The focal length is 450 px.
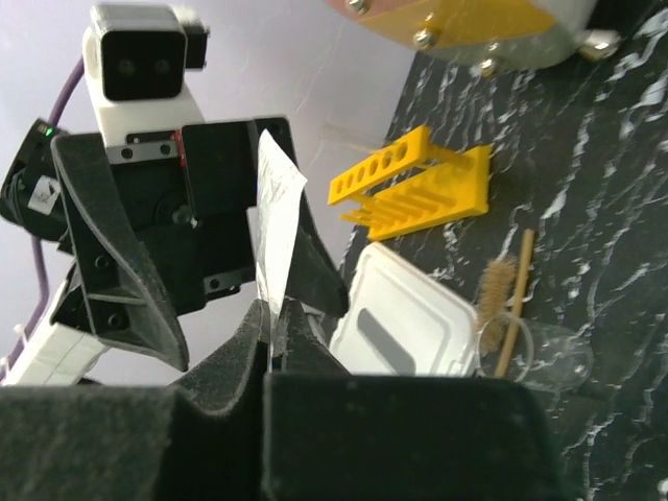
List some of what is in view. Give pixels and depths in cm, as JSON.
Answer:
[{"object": "packet", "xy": [278, 224], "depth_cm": 14.1}]

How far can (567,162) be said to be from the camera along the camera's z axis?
42.6 centimetres

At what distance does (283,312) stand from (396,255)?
0.526 meters

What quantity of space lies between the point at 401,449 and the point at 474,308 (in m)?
0.480

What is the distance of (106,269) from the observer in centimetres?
20.7

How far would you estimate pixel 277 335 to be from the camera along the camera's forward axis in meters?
0.107

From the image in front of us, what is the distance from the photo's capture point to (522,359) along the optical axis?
424 mm

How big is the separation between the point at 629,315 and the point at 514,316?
10.4cm

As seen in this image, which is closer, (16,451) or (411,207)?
(16,451)

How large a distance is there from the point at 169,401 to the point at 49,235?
0.311 metres

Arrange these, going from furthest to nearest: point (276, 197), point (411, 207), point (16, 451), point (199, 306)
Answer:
point (411, 207) > point (199, 306) > point (276, 197) > point (16, 451)

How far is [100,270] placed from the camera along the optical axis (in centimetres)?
20.6

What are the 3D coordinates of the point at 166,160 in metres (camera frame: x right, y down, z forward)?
(-0.089, -0.048, 0.234)

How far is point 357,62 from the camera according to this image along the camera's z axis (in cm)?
75.5

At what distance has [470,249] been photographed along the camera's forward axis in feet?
1.702

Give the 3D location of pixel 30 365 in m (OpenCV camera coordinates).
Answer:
(-0.262, 0.100, 0.368)

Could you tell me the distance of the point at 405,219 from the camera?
2.059ft

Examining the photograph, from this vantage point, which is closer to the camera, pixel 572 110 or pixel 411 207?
pixel 572 110
